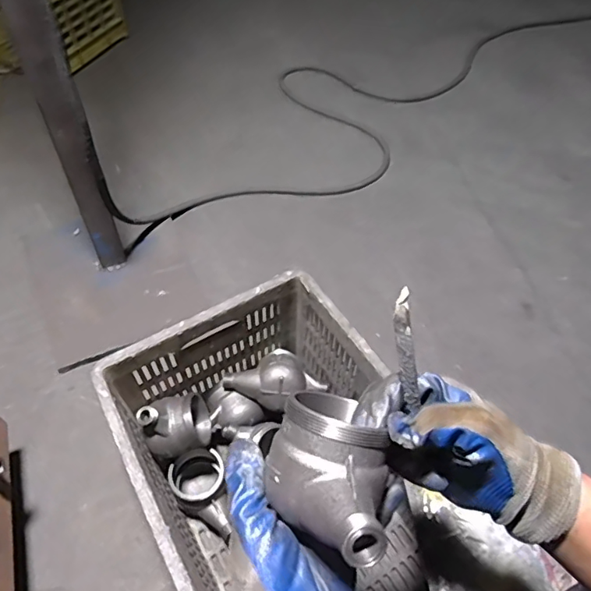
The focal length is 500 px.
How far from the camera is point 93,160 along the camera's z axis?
0.76 metres

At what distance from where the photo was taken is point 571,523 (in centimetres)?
30.6

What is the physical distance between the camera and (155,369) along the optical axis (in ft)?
2.29

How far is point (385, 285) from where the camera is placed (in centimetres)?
100.9

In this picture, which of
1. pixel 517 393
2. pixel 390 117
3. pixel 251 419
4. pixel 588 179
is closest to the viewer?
pixel 251 419

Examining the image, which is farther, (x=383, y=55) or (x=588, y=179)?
(x=383, y=55)

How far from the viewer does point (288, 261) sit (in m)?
1.08

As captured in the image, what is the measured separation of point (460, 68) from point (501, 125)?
0.751 ft

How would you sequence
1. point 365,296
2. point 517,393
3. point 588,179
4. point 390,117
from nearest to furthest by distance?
point 517,393 → point 365,296 → point 588,179 → point 390,117

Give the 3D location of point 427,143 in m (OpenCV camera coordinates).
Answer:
(0.364, -0.419, 1.382)

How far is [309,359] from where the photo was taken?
832mm

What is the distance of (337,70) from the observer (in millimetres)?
1479

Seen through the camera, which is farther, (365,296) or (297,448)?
(365,296)

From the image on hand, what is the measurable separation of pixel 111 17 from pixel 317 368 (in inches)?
52.03

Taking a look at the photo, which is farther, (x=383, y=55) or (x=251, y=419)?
(x=383, y=55)

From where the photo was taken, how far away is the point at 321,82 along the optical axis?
1.50 metres

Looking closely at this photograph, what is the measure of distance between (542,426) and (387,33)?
1115 millimetres

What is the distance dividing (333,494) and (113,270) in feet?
2.76

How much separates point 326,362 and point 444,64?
1.11 m

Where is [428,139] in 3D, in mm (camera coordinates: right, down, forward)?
(366, -428, 1382)

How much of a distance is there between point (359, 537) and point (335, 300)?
743mm

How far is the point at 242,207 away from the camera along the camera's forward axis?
1208mm

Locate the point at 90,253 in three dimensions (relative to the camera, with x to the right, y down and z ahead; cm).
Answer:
(-42.8, -8.7, 104.7)
